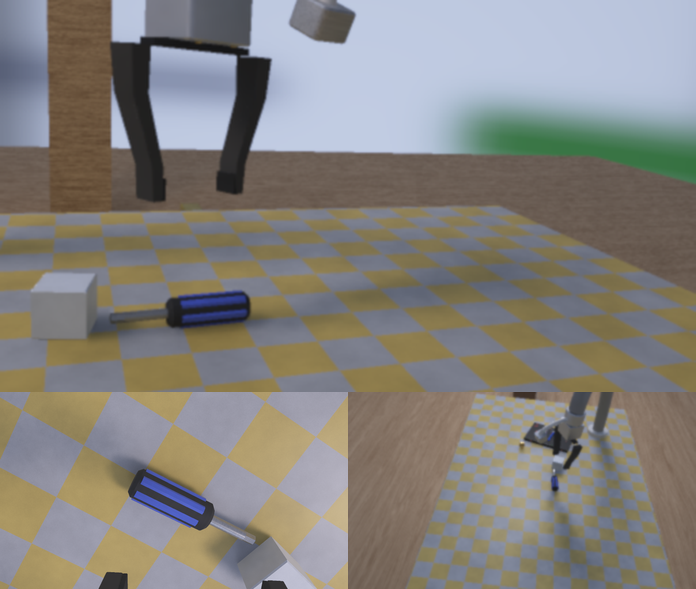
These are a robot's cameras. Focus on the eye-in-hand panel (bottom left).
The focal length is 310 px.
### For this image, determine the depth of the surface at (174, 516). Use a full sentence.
From the viewpoint of this photo, the surface at (174, 516) is 237 millimetres away.

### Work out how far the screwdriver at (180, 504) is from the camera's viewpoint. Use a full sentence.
The distance from the camera to the screwdriver at (180, 504) comes out to 231 millimetres.

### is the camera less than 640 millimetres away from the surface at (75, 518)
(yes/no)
Yes

